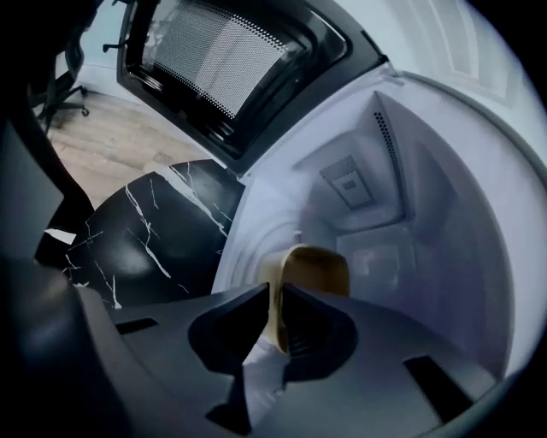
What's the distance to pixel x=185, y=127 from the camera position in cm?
The depth is 15.0 cm.
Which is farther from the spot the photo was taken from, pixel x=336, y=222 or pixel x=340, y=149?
Pixel x=336, y=222 is the farther one.
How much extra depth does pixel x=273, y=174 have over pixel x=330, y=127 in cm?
Around 7.7 cm deeper.
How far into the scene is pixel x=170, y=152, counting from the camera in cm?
Around 15.6 cm.
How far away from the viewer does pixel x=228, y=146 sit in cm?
Estimated at 17.0 cm.
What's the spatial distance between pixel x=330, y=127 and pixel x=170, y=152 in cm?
Approximately 22.4 cm.
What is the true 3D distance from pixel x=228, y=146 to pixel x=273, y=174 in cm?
~7.9 cm
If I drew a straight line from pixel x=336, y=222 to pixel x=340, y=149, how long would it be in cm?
Approximately 19.2 cm.
